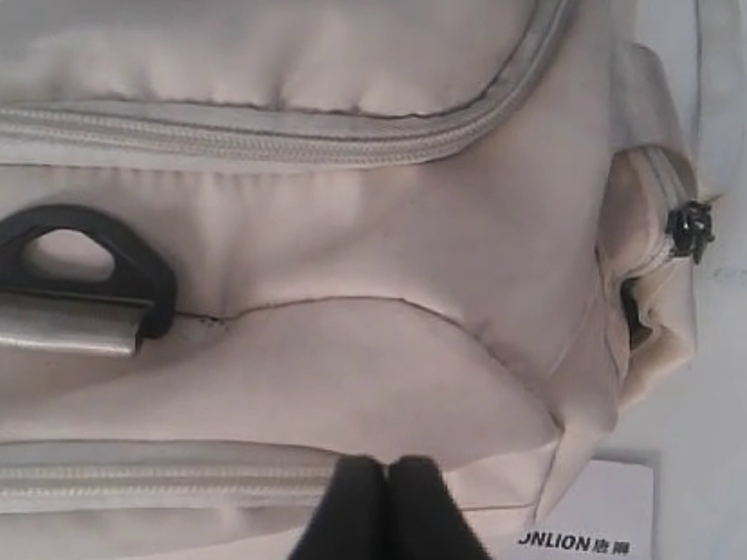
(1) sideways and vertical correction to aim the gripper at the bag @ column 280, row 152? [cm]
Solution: Shift it 2.3 cm left and 2.9 cm up.
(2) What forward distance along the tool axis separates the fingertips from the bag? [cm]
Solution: 9.8 cm from the fingertips.
